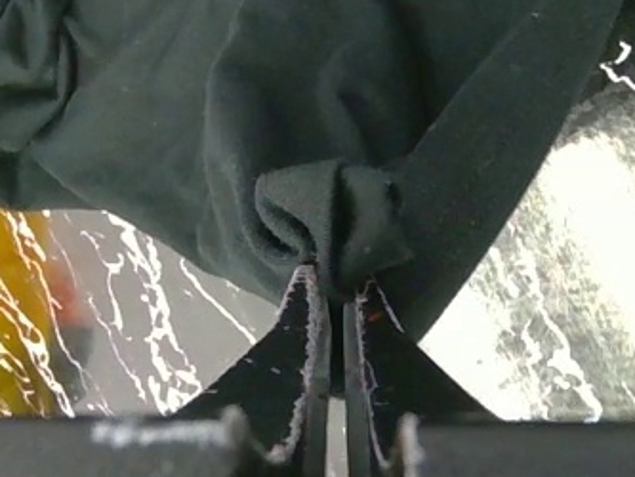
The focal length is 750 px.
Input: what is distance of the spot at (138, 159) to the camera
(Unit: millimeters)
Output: 337
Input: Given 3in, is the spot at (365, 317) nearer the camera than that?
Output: nope
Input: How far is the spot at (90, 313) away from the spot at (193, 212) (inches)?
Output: 6.0
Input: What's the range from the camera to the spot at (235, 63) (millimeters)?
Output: 247
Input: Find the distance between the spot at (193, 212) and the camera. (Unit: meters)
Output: 0.325
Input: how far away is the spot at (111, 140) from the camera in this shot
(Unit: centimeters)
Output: 34.3
